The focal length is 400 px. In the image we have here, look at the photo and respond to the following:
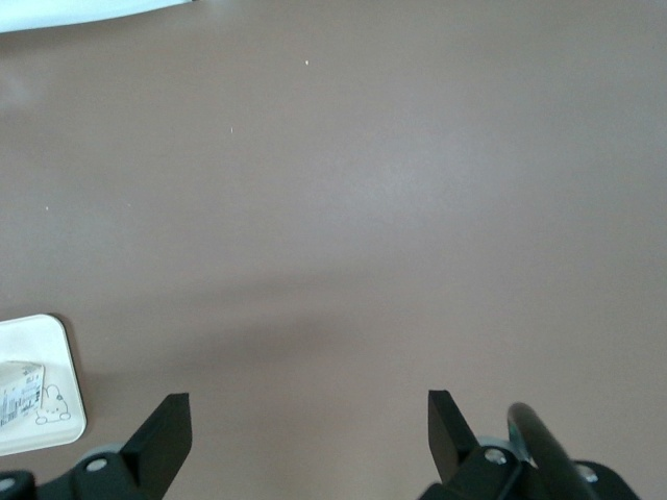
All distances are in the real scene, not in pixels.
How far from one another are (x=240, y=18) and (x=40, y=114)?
1.146 feet

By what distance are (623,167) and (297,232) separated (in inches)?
20.21

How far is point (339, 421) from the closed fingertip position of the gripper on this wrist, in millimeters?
539

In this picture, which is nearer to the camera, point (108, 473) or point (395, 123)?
point (108, 473)

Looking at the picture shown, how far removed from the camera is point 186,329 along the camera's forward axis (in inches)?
25.59

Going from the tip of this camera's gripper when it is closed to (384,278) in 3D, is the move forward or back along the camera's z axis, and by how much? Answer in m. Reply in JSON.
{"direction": "forward", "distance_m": 0.473}

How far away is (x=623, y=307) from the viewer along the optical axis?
2.073ft

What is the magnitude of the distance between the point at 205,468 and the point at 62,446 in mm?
245

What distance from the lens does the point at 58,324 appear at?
2.116ft

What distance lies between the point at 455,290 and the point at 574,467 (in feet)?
1.81

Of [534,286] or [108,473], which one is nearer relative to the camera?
[108,473]

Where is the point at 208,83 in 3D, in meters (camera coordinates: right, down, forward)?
(-0.196, -0.259, 0.619)

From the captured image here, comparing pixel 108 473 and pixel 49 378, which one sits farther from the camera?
pixel 49 378

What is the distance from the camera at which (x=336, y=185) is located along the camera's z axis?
0.63 m

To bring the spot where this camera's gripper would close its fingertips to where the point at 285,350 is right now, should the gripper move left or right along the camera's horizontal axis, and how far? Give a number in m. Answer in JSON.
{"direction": "left", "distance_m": 0.071}

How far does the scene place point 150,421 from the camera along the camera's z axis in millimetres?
129

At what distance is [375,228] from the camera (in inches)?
24.83

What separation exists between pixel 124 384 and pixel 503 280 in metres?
0.64

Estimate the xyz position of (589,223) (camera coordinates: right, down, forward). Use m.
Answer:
(0.394, -0.044, 0.622)

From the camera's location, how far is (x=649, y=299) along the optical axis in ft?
2.07

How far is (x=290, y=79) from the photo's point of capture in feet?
2.02

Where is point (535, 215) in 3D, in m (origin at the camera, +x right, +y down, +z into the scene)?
(0.309, -0.057, 0.623)

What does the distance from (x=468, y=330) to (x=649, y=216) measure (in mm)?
331

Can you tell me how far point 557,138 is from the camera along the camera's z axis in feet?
2.01

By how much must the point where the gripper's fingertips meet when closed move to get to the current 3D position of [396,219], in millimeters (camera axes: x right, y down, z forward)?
(105, -110, 465)
